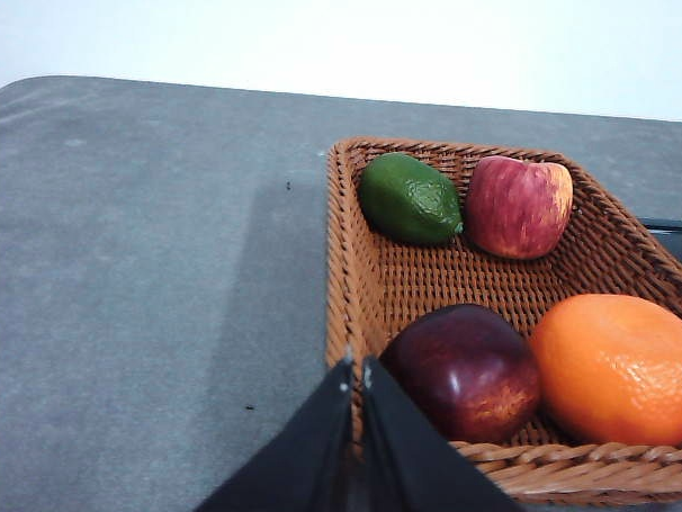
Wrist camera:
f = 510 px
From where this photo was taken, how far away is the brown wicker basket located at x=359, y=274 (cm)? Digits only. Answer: 25.8
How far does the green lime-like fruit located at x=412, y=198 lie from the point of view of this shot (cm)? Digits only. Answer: 34.3
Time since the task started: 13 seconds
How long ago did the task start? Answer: 13 seconds ago
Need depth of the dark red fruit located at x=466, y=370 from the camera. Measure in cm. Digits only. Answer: 19.7
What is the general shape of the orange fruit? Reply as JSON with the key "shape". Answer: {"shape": "round"}
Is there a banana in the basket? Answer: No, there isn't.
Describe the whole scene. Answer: A brown woven basket holding several pieces of fruit sits on a grey surface. The fruits are green, red, dark purplish-red and orange. Dark gripper fingers reach in from the bottom of the view, and the background is bright white.
